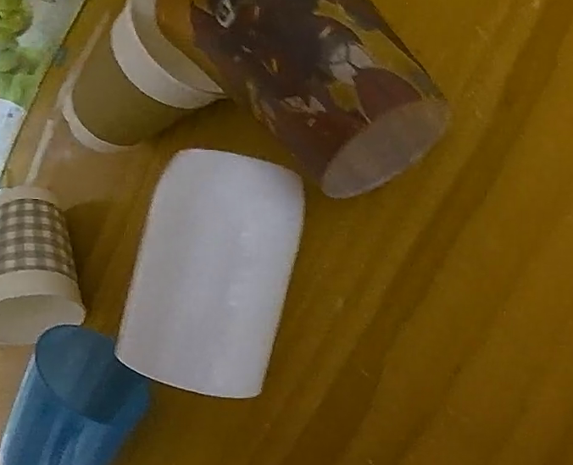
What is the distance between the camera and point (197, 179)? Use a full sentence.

From the lens, point (197, 179) is about 0.197 m away.

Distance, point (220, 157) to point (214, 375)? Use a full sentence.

Point (220, 157) and point (214, 375) sit about 0.082 m from each other.

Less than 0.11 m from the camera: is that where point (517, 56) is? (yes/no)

no

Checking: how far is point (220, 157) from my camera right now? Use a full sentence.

Point (220, 157) has a depth from the camera of 0.195 m.

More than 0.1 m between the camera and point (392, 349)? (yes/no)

yes

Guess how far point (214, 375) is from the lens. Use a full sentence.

As far as I can tell, point (214, 375) is 0.186 m from the camera.

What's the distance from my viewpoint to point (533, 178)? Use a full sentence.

The picture puts point (533, 178) at a depth of 0.178 m.

